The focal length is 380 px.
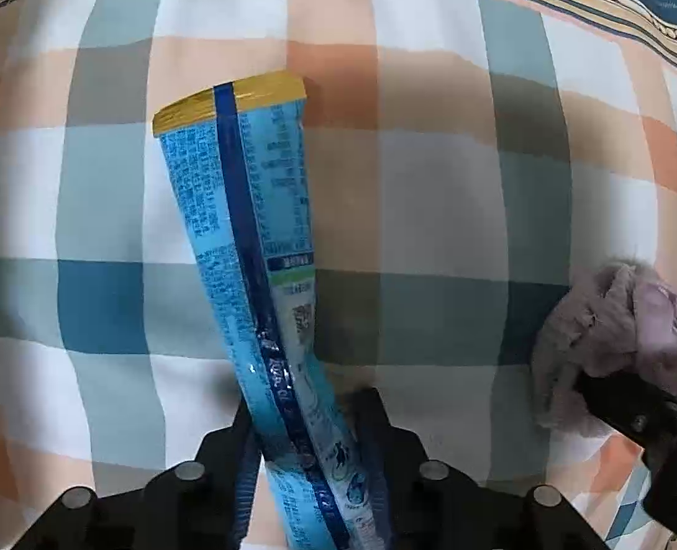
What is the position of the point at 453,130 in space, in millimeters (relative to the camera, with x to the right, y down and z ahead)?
(38, -48, 115)

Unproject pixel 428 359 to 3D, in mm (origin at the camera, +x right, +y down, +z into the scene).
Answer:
(29, 26, 117)

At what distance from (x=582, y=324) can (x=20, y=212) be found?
0.642 feet

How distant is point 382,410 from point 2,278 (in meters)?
0.138

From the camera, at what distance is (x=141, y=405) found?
0.107m

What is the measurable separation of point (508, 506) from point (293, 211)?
83 mm

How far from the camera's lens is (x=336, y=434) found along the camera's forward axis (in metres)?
0.098

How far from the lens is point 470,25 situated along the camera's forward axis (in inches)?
4.46

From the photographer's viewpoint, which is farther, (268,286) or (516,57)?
(516,57)

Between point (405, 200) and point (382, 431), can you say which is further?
point (405, 200)

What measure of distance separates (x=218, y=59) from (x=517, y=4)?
0.119 m

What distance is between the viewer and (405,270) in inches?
4.54

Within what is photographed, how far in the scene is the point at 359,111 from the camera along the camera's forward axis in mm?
111

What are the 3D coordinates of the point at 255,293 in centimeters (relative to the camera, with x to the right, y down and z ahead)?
(-2.0, 0.4, 8.9)

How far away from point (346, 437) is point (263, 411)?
0.025 meters

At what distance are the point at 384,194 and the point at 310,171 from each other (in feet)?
0.076

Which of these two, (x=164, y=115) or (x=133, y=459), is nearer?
(x=164, y=115)

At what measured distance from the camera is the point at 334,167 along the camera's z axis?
4.40 inches

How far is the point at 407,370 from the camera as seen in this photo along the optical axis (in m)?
0.116

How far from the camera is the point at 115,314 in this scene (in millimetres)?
105

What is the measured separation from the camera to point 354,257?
0.372 ft
